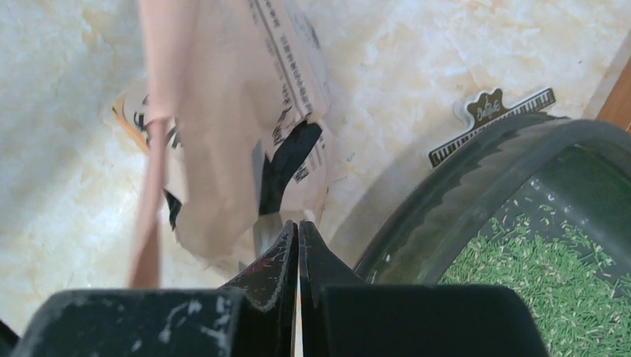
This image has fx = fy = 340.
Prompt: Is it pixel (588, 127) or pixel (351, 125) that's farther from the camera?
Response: Pixel (351, 125), by depth.

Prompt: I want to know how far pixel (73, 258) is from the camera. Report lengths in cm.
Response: 30.5 cm, roughly.

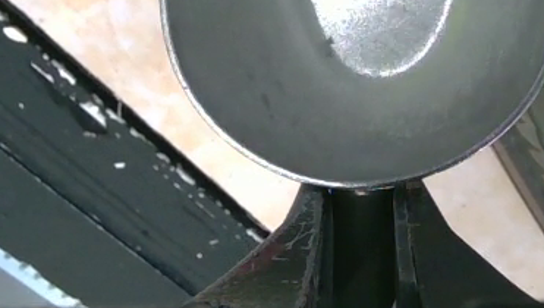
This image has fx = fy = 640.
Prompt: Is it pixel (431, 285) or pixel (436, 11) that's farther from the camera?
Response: Pixel (436, 11), by depth.

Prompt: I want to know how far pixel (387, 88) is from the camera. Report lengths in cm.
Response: 14.7 cm, roughly.

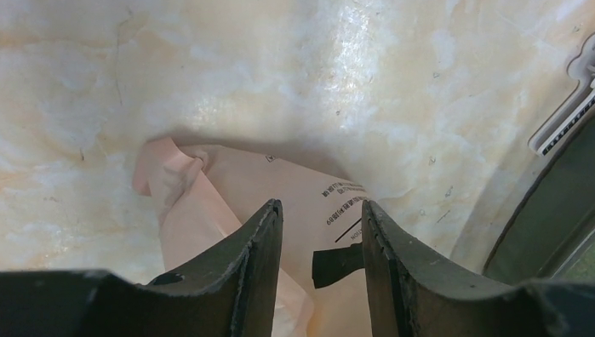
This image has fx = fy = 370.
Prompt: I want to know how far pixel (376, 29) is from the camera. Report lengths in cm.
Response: 19.3 cm, roughly.

